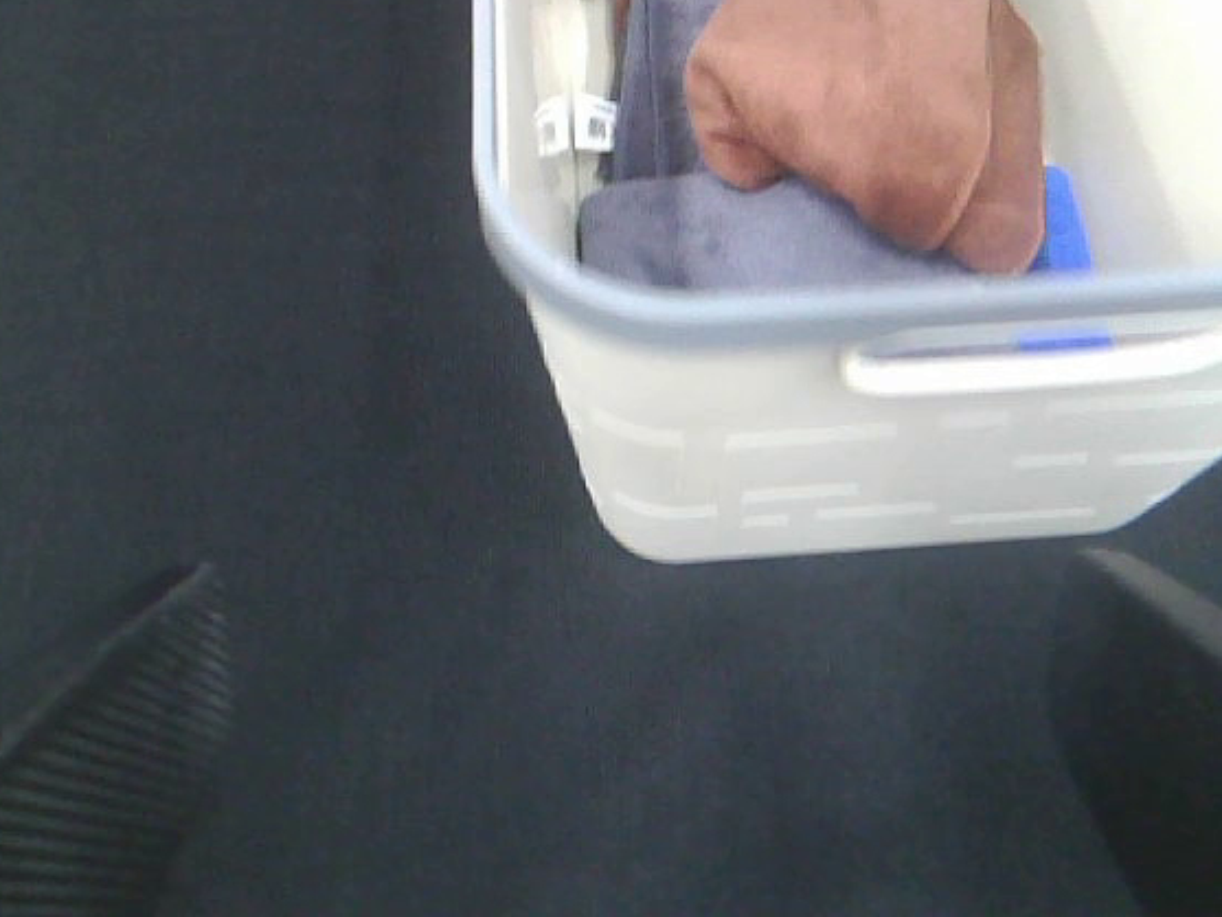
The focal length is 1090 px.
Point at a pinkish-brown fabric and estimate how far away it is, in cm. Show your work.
Pixel: (861, 60)
Edge pixels: (687, 74), (1036, 74)
Size in the image = 1036 - 687 = 349 px
Real size ≈ 13.3 cm
Depth = focal length × real size / size in the image = 1090 × 13.3 / 349 = 41.5 cm
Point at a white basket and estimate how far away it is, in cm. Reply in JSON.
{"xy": [869, 417], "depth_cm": 29.3}
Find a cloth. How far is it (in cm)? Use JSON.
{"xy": [685, 231], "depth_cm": 43.5}
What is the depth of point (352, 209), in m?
0.501
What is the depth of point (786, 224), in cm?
42.3
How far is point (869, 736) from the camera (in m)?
0.397
